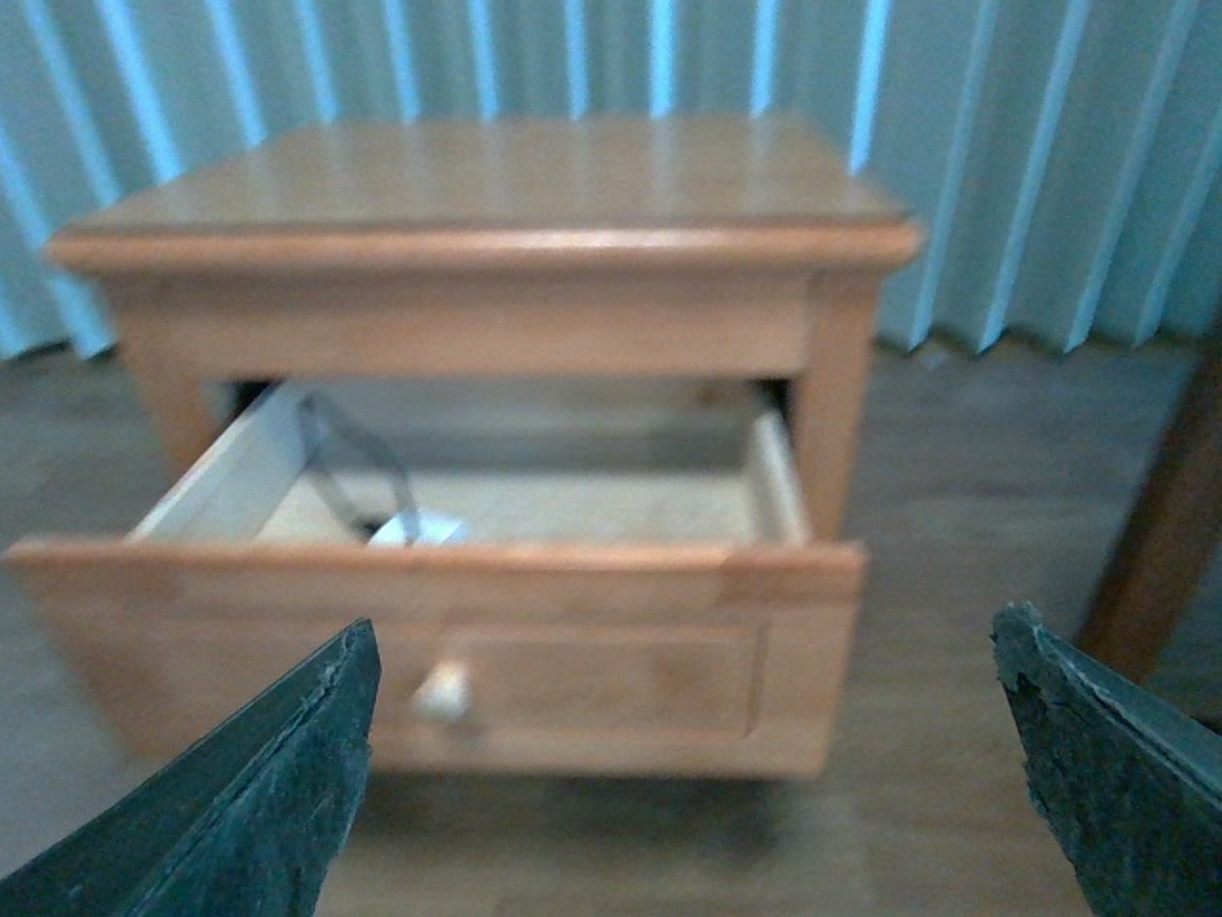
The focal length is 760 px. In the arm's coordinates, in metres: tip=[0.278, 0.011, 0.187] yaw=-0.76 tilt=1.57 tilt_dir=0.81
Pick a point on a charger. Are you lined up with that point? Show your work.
Charger: at (415, 528)
Where the gripper would land if lowered vertically: below the image
Gap right in the image ≈ -0.144 m
Gap up in the image ≈ 0.323 m
Image right, in the arm's axes = (cos(yaw), sin(yaw)) = (cos(-0.76), sin(-0.76)) = (0.725, -0.689)
Image up, in the arm's axes = (-sin(yaw), cos(yaw)) = (0.689, 0.725)
Move = gap right × image right + gap up × image up = -0.144 × (0.725, -0.689) + 0.323 × (0.689, 0.725) = (0.118, 0.333) m
Target = tip + move = (0.278, 0.011) + (0.118, 0.333) = (0.396, 0.344) m
Length of the move = √(0.118² + 0.333²) = 0.353 m
Lined up (within 0.02 m)? 0.353 ≥ 0.02, so no
